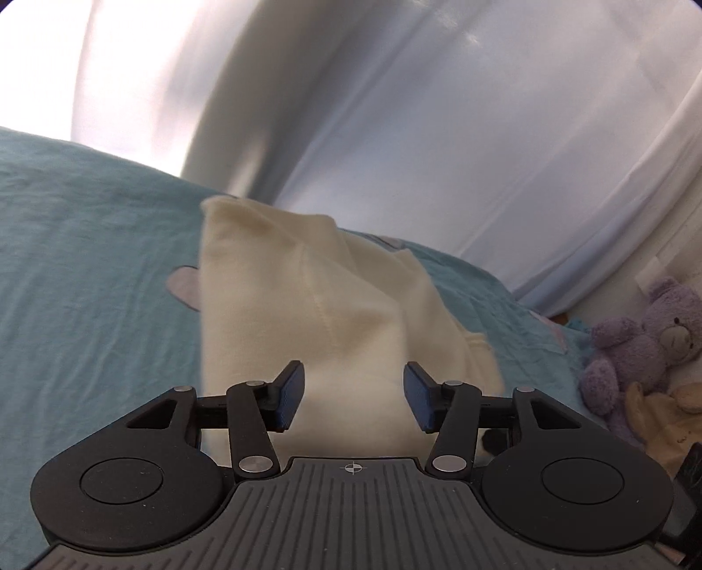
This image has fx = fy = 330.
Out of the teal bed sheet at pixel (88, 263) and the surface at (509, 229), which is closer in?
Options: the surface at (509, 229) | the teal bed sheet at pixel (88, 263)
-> the teal bed sheet at pixel (88, 263)
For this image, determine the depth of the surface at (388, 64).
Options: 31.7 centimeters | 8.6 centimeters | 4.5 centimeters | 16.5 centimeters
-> 31.7 centimeters
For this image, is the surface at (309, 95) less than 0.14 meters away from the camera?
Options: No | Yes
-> No
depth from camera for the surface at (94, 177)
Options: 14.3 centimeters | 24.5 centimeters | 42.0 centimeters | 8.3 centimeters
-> 24.5 centimeters
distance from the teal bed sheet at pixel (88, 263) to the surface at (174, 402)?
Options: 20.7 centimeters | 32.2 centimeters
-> 20.7 centimeters
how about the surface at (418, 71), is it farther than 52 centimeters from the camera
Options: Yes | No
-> No
